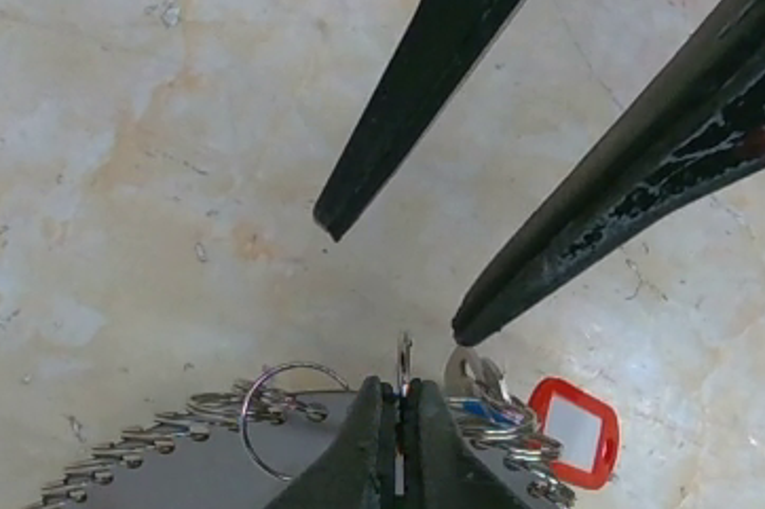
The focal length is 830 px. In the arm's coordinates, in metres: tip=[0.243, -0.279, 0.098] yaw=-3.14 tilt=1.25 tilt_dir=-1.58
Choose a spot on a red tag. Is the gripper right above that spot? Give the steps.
Red tag: at (573, 417)
Going straight down, the gripper lands at: (393, 481)
Error right in the image ~ 0.052 m
Error up in the image ~ 0.019 m
Image right, in the arm's axes = (cos(yaw), sin(yaw)) = (cos(-3.14), sin(-3.14)) = (-1.000, -0.002)
Image up, in the arm's axes = (-sin(yaw), cos(yaw)) = (0.002, -1.000)
Move = error right * image right + error up * image up = 0.052 * (-1.000, -0.002) + 0.019 * (0.002, -1.000) = (-0.052, -0.019) m
New position = tip + move = (0.243, -0.279) + (-0.052, -0.019) = (0.191, -0.298) m
Distance to move = sqrt((-0.052)**2 + (-0.019)**2) = 0.055 m
Lined up (within 0.02 m)? 0.055 >= 0.02, so no
